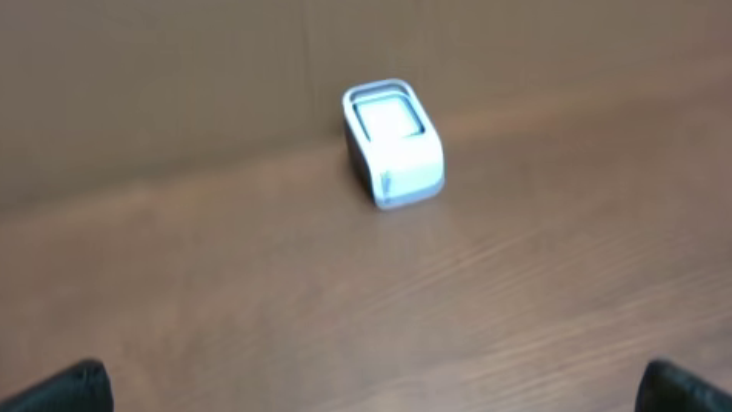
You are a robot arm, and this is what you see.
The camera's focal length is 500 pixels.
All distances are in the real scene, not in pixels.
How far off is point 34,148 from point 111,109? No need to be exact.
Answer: Looks like 10 centimetres.
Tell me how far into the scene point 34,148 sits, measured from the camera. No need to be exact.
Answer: The camera is 58 centimetres from point 34,148.
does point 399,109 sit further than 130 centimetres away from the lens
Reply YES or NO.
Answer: NO
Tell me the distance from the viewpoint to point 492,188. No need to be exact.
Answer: Close to 59 centimetres.
